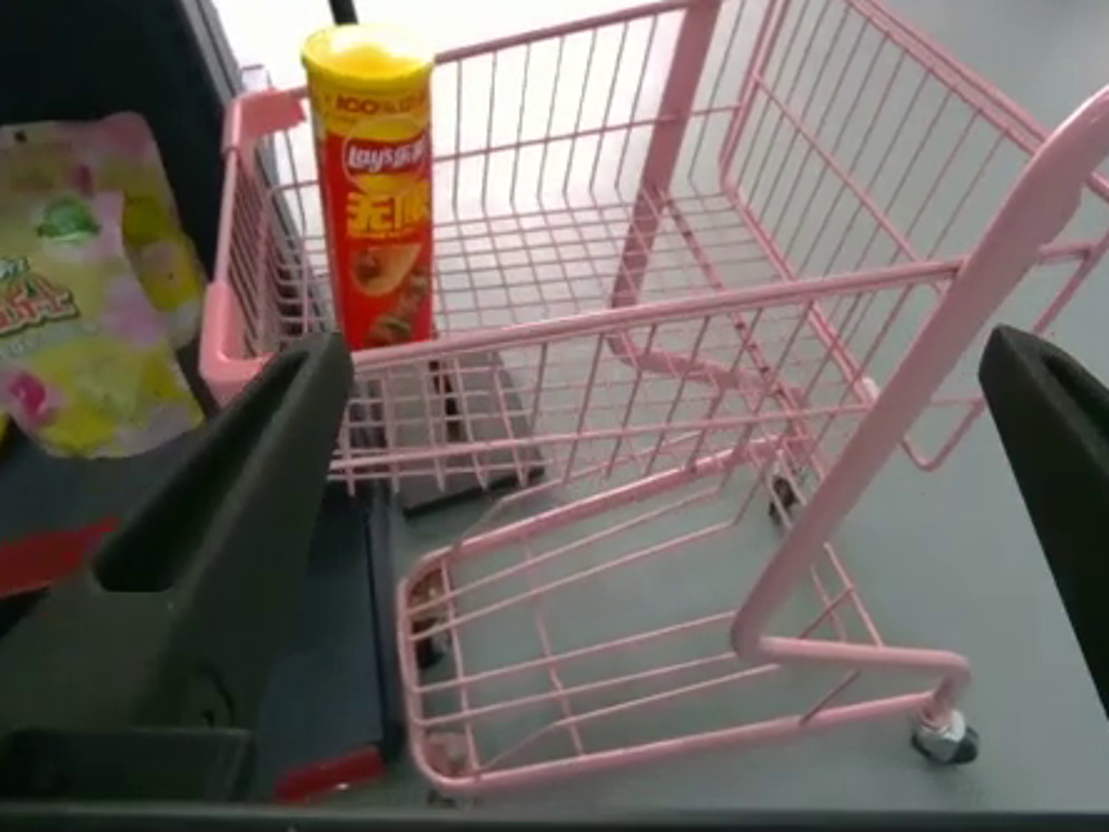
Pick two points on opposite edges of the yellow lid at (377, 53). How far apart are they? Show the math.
True size: about 6.5 cm
Edge pixels: (303, 46), (432, 59)
Apparent size = sqrt((432 - 303)^2 + (59 - 46)^2) = 130 px
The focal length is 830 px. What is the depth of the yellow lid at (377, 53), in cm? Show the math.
Depth = focal length * true size / apparent size = 830 * 6.5 / 130 = 41.5 cm
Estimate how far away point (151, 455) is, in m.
0.639
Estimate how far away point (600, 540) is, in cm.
111.4
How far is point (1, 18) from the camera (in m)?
0.599
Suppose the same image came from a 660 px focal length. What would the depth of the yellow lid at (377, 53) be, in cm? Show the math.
Depth = focal length * true size / apparent size = 660 * 6.5 / 130 = 33.0 cm
